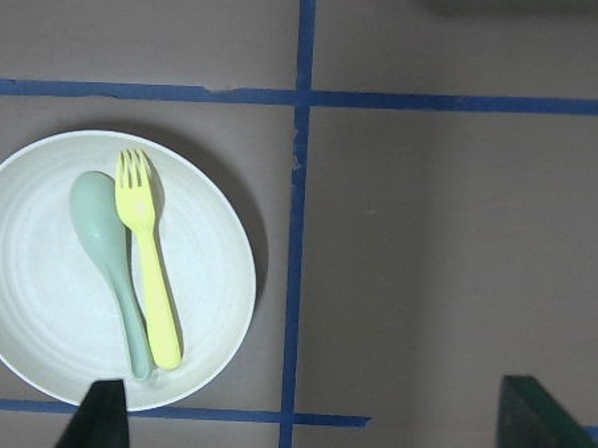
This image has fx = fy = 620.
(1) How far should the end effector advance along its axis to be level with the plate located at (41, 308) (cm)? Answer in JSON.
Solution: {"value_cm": 27.2}
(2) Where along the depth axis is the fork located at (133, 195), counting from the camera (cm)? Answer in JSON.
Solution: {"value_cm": 40.3}
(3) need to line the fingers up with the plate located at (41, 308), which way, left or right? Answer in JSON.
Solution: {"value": "left"}
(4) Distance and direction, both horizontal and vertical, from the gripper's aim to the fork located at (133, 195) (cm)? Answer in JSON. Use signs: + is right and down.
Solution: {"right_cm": -10.4, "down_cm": -1.7}
